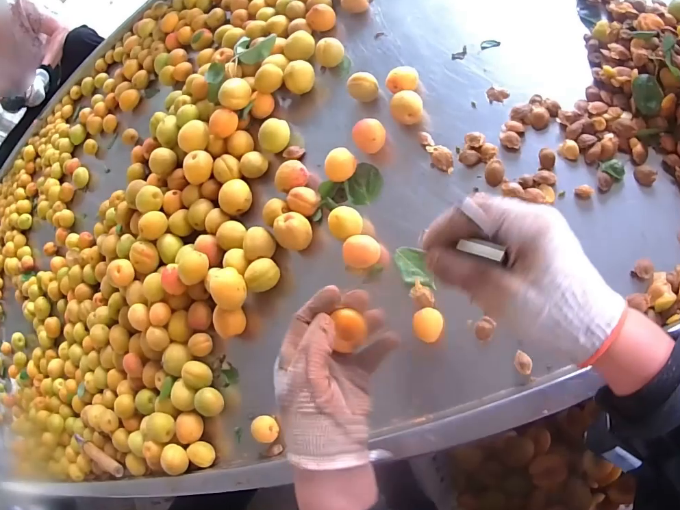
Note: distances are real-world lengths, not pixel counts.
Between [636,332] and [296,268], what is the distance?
38.0 centimetres

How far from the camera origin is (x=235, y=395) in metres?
0.503

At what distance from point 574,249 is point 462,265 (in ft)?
0.227

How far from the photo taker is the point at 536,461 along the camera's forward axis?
1.545ft

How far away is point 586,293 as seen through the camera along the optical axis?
207mm

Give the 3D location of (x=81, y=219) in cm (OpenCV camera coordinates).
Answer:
(-57.1, -7.8, 79.6)

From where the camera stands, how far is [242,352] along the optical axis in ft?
1.669

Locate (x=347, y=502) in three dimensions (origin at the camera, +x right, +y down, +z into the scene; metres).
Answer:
(-0.001, 0.182, 0.273)

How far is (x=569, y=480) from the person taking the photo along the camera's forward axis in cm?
43.3

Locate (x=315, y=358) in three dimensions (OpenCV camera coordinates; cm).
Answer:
(-1.8, 7.1, 28.6)

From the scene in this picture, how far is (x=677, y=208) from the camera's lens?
0.344m

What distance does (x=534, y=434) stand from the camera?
48.2 centimetres

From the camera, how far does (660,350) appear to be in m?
0.193

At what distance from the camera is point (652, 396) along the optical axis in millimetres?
196

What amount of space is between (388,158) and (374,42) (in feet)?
0.641
